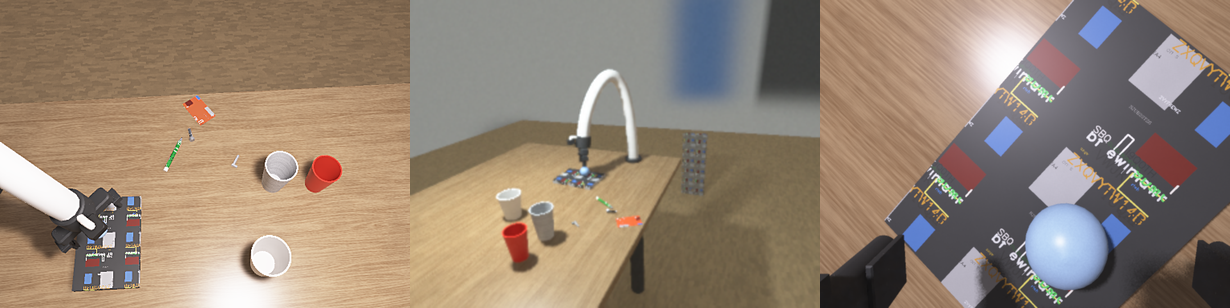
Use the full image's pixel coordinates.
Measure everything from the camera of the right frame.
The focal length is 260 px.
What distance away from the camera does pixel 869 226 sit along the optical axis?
20.0 centimetres

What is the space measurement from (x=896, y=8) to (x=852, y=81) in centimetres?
6.4

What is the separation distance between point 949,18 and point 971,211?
137 millimetres

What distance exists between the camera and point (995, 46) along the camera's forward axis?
18.4cm

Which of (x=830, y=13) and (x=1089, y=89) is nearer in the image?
(x=1089, y=89)

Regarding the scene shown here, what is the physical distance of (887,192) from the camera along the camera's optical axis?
0.198 m

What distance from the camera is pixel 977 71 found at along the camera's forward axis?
186mm

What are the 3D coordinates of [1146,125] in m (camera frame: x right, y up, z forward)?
(0.070, 0.016, 0.153)

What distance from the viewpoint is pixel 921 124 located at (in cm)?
19.3

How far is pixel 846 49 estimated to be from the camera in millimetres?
204

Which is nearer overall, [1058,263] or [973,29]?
[1058,263]

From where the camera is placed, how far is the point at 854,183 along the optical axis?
20.3 centimetres

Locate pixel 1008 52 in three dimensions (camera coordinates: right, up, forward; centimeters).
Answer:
(-1.1, 7.0, 18.2)

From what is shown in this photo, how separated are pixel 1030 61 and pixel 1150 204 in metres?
0.111

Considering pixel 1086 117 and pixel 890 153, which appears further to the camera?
pixel 890 153

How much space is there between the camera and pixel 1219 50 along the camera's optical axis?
0.525 ft

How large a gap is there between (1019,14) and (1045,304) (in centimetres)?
19.0
